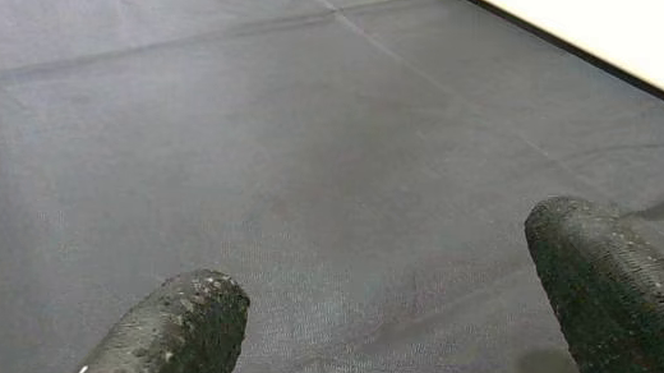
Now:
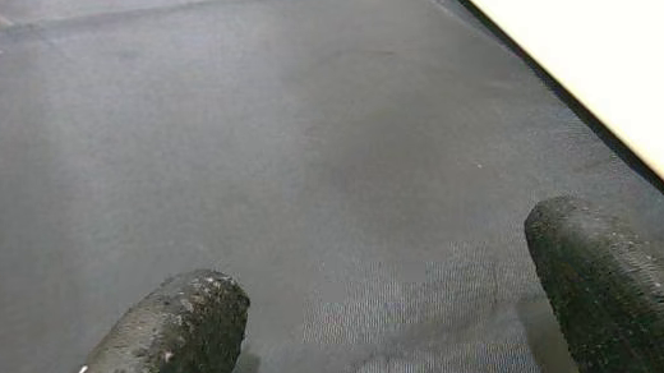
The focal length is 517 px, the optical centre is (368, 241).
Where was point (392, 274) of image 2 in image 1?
[329, 288]
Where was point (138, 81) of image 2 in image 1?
[92, 124]
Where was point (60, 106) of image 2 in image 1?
[19, 152]
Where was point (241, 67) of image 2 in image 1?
[190, 106]
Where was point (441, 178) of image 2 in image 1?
[373, 199]
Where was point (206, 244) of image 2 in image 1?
[161, 273]
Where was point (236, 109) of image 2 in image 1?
[186, 146]
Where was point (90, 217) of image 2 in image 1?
[52, 255]
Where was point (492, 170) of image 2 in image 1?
[419, 190]
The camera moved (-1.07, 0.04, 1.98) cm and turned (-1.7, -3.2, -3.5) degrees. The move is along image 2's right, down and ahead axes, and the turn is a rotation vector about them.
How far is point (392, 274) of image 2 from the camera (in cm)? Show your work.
Match in image 1: (329, 288)
Lens distortion: small
Corrected for the turn = (329, 288) rotated by (1.7, 3.2, 3.5) degrees = (356, 271)
Disparity in x = 356 - 392 = -36 px
Pixels from centre = 356 - 368 = -12 px
Depth = (focal length · move right - pixels from centre · move ahead) / disparity = (517 · (-1.07) - (-12) · 1.98) / (-36) = (-553.19 - (-23.76)) / (-36) = -529.43 / (-36) = 14.7 cm
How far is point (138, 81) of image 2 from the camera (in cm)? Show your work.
Match in image 1: (92, 124)
Lens distortion: small
Corrected for the turn = (92, 124) rotated by (1.7, 3.2, 3.5) degrees = (134, 96)
Disparity in y = 96 - 81 = 15 px
Pixels from centre = 96 - 241 = -145 px
Depth = (focal length · move down - pixels from centre · move ahead) / disparity = (517 · 0.04 - (-145) · 1.98) / 15 = (20.68 - (-287.1)) / 15 = 307.78 / 15 = 20.5 cm
